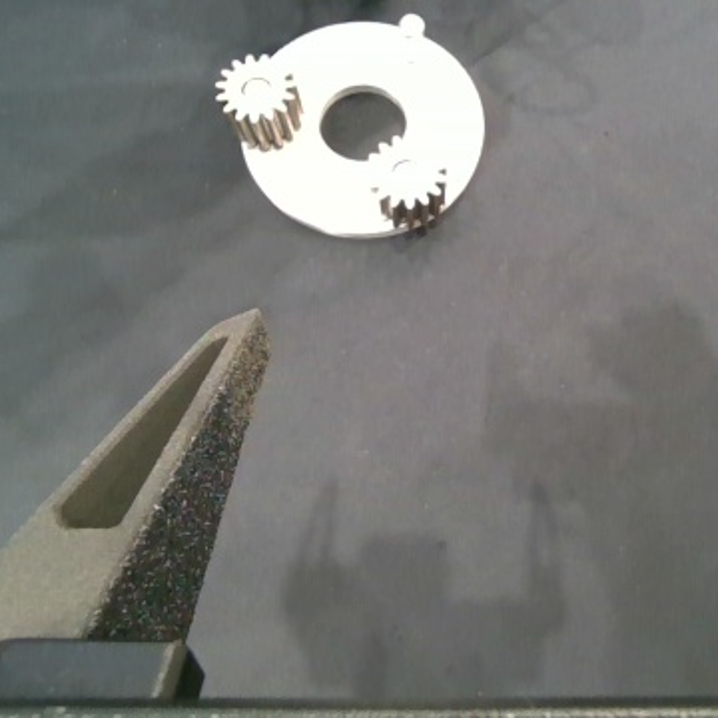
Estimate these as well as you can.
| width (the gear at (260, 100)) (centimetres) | 3.9 |
